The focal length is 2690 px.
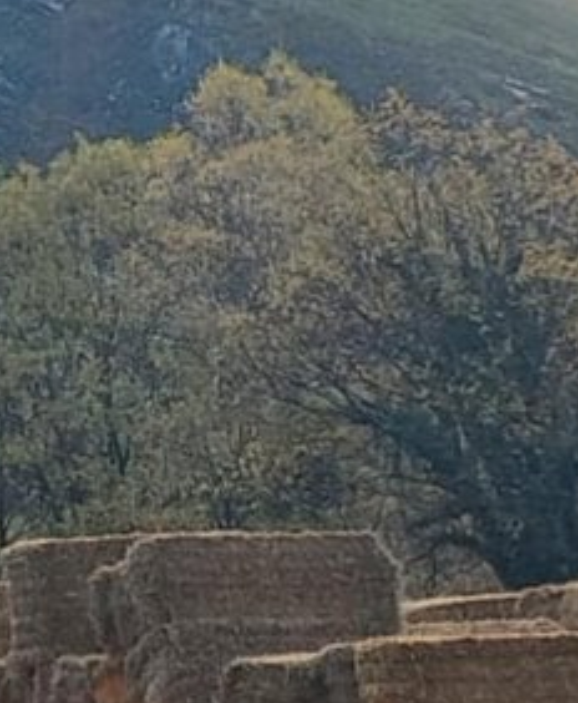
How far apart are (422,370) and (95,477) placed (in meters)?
5.95

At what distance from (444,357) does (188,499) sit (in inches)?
185

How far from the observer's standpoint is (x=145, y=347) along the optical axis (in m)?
45.6

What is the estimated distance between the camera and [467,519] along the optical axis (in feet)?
147

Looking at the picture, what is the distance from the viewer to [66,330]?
46.2 metres

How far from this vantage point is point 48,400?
46.0m

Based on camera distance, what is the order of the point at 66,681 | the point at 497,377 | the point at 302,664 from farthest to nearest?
the point at 497,377
the point at 66,681
the point at 302,664

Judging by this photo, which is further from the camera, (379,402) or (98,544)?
(379,402)

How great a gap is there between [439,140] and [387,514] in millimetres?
6192

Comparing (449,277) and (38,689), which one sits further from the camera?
(449,277)

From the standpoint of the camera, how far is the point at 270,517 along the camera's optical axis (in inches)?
1721

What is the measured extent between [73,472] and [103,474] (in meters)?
0.80

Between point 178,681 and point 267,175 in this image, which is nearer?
point 178,681

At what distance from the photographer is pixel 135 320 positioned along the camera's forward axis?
4574cm

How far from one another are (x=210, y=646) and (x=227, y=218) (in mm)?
26952

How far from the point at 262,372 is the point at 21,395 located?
206 inches

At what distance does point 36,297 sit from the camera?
152ft

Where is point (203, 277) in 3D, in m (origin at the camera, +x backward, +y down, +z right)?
(-45.72, -1.24, -1.46)

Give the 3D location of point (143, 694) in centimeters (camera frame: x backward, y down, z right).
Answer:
(-2075, 261, -111)

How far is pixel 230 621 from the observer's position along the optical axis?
67.8 ft

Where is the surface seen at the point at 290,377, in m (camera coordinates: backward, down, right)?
(-43.04, 0.41, 0.02)

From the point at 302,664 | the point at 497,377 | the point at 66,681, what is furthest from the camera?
the point at 497,377

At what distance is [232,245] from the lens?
46.3m
